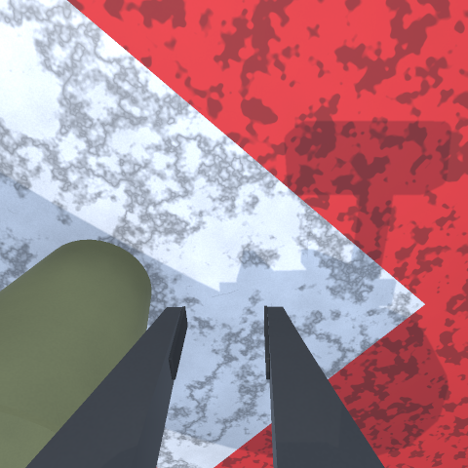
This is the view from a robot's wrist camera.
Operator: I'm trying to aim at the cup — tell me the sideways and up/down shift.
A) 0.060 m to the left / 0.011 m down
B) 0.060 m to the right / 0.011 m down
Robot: A)
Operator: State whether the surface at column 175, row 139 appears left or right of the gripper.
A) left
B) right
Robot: A)
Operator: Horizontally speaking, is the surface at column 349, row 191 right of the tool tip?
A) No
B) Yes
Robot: B)
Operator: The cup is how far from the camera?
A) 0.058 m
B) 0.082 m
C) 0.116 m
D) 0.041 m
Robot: C)
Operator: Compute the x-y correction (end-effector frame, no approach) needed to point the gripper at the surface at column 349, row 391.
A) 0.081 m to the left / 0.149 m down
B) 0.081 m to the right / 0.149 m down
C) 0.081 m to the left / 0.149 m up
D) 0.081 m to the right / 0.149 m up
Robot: B)
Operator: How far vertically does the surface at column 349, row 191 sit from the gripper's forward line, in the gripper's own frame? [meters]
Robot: 0.006 m up
